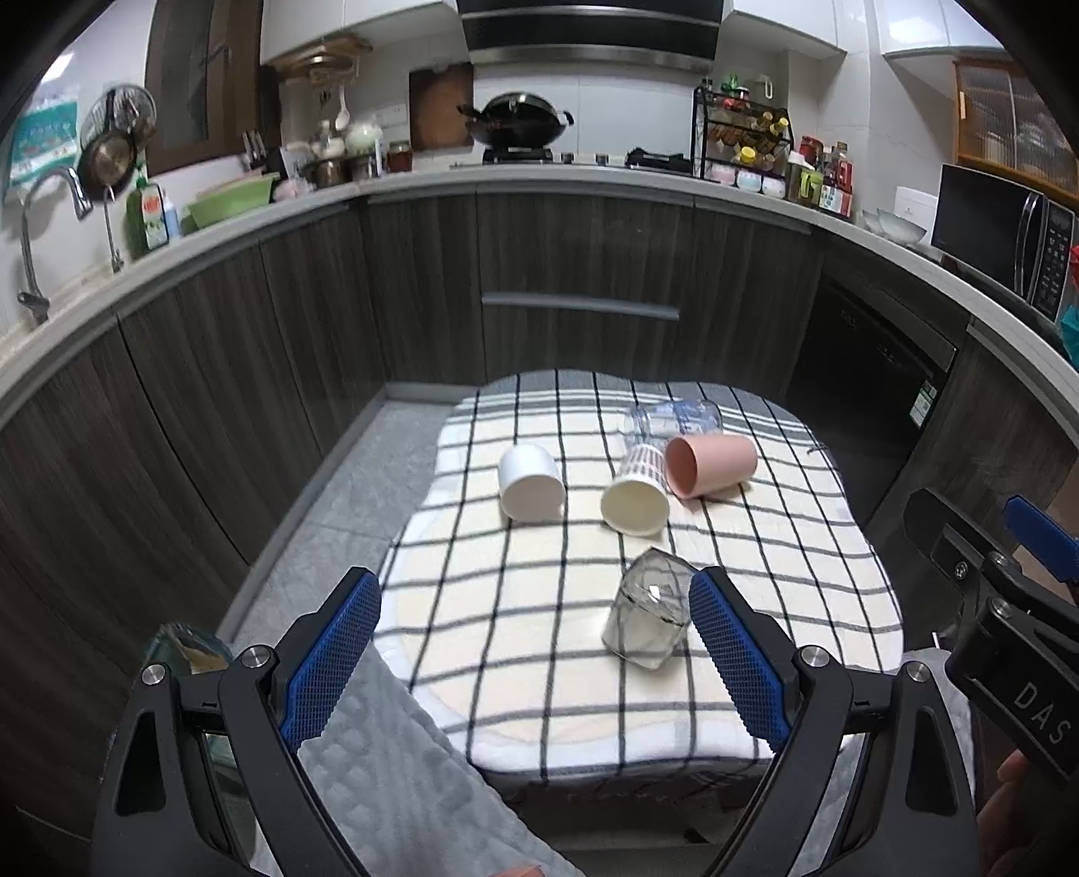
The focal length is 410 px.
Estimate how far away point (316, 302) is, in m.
0.963
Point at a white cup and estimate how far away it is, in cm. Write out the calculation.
Location: (530, 483)
Endpoints: (531, 444), (531, 523)
Span in the image = 523 - 444 = 79 px
True span ≈ 8.7 cm
Distance from the camera = focal length * true span / span in the image = 410 * 8.7 / 79 = 45.2 cm
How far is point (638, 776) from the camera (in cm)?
26.3
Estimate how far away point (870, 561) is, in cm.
38.7
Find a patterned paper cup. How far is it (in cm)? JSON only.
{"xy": [636, 496], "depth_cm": 41.5}
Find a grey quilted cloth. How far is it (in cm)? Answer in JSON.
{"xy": [405, 776], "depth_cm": 22.0}
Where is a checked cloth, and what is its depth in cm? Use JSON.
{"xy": [540, 621], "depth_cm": 36.2}
